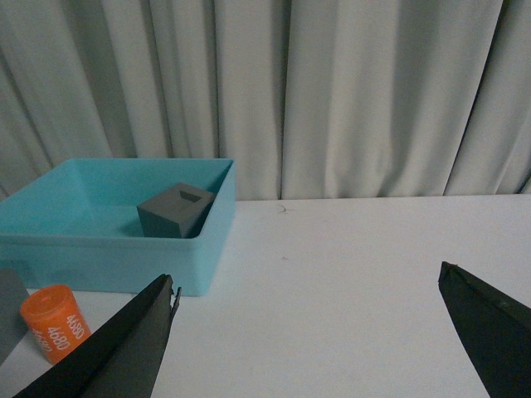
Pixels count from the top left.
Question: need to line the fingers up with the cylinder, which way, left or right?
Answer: Left.

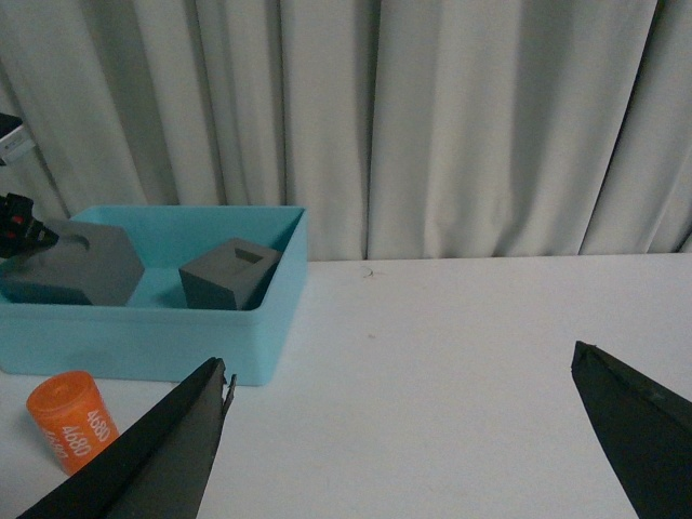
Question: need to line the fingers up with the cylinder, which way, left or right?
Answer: Left.

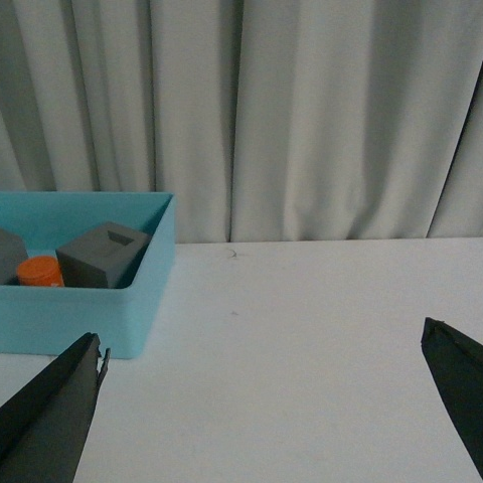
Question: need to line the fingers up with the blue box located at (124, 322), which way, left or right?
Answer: Left.

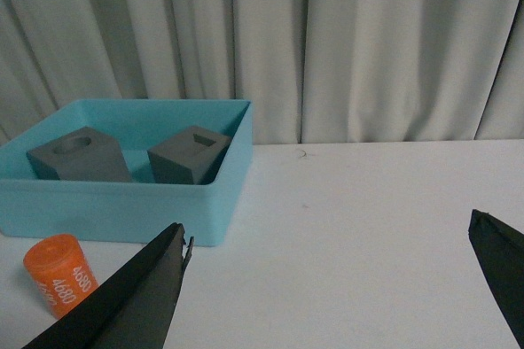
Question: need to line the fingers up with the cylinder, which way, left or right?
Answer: Left.

